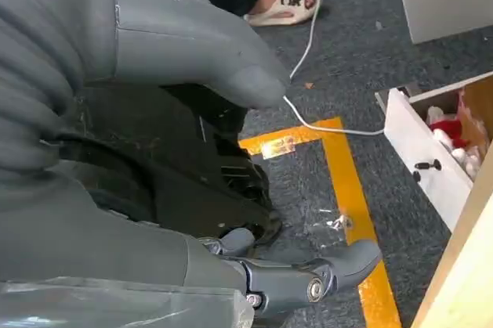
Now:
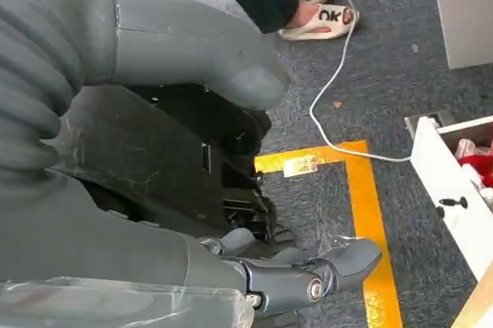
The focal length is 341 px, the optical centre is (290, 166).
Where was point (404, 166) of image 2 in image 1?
[378, 138]
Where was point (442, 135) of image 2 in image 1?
[412, 104]
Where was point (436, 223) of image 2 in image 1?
[413, 188]
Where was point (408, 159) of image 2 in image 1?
[382, 131]
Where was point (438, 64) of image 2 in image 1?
[402, 40]
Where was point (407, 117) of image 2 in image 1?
[377, 92]
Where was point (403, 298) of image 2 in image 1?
[389, 261]
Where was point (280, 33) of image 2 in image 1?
[245, 19]
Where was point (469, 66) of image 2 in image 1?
[430, 40]
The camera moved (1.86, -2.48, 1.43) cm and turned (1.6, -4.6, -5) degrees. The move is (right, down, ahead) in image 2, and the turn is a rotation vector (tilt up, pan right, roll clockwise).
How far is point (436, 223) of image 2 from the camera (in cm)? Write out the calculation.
Same point in image 1: (413, 188)
Lens distortion: small
Corrected for the turn = (413, 188) rotated by (-1.6, 4.6, 5) degrees = (442, 211)
Shift in y = 211 − 223 = -12 px
Pixels from centre = 211 − 166 = 45 px
Depth = (focal length × move down − pixels from centre × move ahead) / shift = (341 × (-2.48) − 45 × 1.43) / (-12) = (-845.68 − 64.35) / (-12) = -910.03 / (-12) = 75.8 cm
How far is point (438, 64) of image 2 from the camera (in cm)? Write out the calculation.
Same point in image 1: (402, 40)
Lens distortion: small
Corrected for the turn = (402, 40) rotated by (-1.6, 4.6, 5) degrees = (442, 59)
Shift in y = 59 − 64 = -5 px, too small to triangulate
Depth by eye ≈ 112.3 cm
